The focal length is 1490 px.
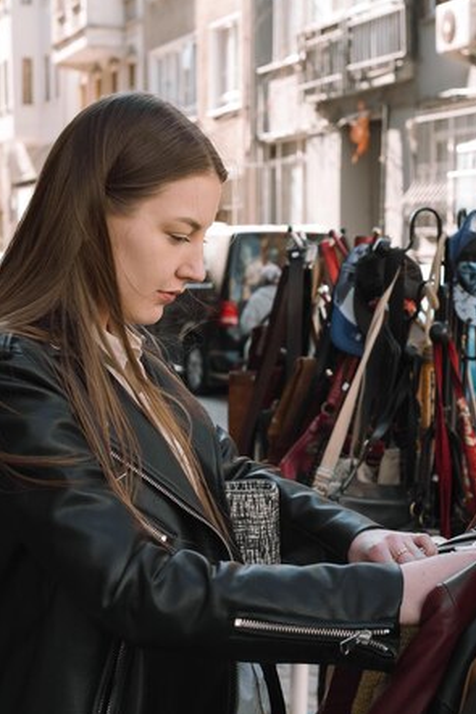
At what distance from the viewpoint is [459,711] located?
1788mm

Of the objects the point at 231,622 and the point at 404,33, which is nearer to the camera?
the point at 231,622

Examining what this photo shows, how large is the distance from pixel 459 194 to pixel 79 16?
18.9 m

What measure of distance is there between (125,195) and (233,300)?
1452 centimetres

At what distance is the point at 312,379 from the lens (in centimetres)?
551

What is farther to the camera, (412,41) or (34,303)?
(412,41)

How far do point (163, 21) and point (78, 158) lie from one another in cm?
3343

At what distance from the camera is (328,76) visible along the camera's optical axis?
25476 mm

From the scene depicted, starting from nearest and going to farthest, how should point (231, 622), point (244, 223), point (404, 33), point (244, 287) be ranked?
point (231, 622)
point (244, 287)
point (404, 33)
point (244, 223)

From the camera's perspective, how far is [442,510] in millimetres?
5142

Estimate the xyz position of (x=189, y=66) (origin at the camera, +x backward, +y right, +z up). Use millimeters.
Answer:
(-32922, -1067, 6402)

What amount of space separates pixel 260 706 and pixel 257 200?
27.4 meters

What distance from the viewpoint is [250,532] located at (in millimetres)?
2202

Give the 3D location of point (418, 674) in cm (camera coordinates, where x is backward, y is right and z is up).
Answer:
(-181, 22, -39)

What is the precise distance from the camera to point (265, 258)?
16.5 meters

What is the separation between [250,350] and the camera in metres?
6.40

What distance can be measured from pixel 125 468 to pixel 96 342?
187 mm

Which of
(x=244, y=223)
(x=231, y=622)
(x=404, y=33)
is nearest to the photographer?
(x=231, y=622)

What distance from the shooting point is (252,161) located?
29018 millimetres

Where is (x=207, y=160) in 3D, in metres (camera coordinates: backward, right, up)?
(-2.08, -0.04, 0.27)

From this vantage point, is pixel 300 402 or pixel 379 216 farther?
pixel 379 216

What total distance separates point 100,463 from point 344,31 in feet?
78.0

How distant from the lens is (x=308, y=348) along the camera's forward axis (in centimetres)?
597
